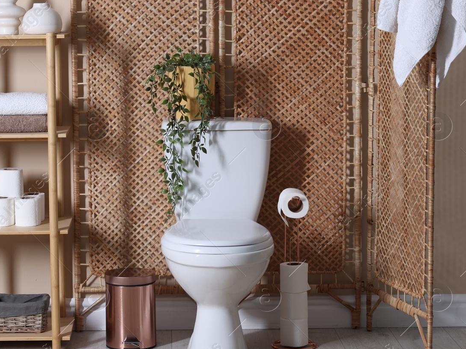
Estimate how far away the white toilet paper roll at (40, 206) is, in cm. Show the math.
Edge pixels: (26, 193), (41, 223)
Real span: about 13.5 cm
Apparent span = sqrt((41 - 26)^2 + (223 - 193)^2) = 34 px
Focal length: about 620 px
Distance = focal length * real span / apparent span = 620 * 13.5 / 34 = 246.2 cm
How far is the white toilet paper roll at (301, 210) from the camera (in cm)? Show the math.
Edge pixels: (284, 189), (300, 218)
Real span: about 13.1 cm
Apparent span = sqrt((300 - 284)^2 + (218 - 189)^2) = 33 px
Distance = focal length * real span / apparent span = 620 * 13.1 / 33 = 246.1 cm
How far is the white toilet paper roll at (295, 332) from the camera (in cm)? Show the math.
Edge pixels: (294, 319), (294, 347)
Real span: about 10.9 cm
Apparent span = 347 - 319 = 28 px
Distance = focal length * real span / apparent span = 620 * 10.9 / 28 = 241.4 cm
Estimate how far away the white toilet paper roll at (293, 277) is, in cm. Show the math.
Edge pixels: (295, 262), (295, 293)
Real span: about 12.5 cm
Apparent span = 293 - 262 = 31 px
Distance = focal length * real span / apparent span = 620 * 12.5 / 31 = 250.0 cm
